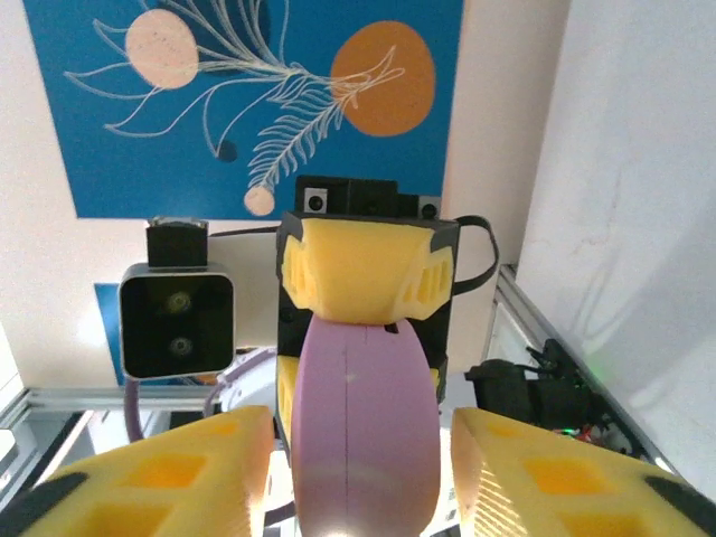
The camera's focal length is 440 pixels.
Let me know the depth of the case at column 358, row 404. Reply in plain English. Roughly 3.1 inches.
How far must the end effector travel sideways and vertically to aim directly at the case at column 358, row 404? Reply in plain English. About 0.0 inches left and 0.6 inches up.
